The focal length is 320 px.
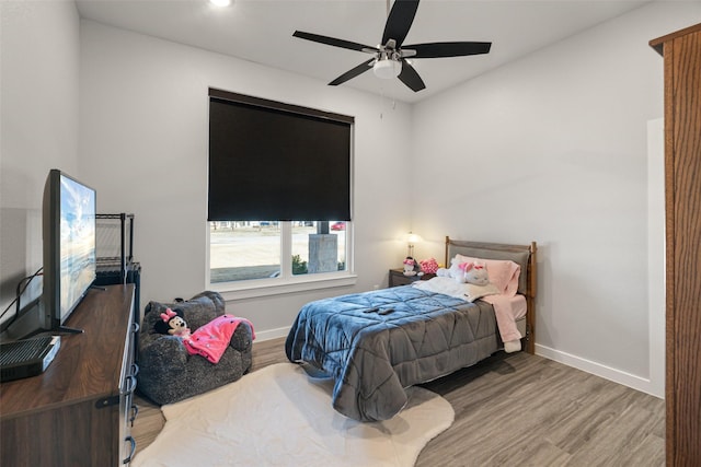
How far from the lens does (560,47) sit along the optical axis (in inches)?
122

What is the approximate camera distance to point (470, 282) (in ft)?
10.4

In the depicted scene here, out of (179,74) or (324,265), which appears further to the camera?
(324,265)

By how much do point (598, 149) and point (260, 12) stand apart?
3132 mm

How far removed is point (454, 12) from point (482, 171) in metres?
1.74

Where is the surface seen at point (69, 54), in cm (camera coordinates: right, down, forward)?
(-202, -129, 233)

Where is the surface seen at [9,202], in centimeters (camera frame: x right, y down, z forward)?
(-138, -12, 131)

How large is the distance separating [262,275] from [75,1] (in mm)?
2832

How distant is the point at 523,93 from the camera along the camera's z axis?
3418 millimetres

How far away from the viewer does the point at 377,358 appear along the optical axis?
6.88 ft

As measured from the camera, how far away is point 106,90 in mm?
2834

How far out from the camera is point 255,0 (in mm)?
2523

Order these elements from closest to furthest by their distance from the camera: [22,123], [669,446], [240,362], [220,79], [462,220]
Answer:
[669,446] → [22,123] → [240,362] → [220,79] → [462,220]

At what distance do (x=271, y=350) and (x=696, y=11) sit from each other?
447 centimetres

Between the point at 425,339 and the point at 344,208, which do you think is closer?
the point at 425,339

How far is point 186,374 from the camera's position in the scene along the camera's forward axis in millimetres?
2367

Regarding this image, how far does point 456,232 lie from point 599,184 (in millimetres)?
1583

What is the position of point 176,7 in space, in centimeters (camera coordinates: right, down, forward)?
(-139, -182, 260)

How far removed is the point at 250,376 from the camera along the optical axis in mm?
2719

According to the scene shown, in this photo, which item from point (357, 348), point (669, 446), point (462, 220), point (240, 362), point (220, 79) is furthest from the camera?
point (462, 220)

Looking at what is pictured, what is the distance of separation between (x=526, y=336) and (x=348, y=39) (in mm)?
3410

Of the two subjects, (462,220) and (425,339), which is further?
(462,220)

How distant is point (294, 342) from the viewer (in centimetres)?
285
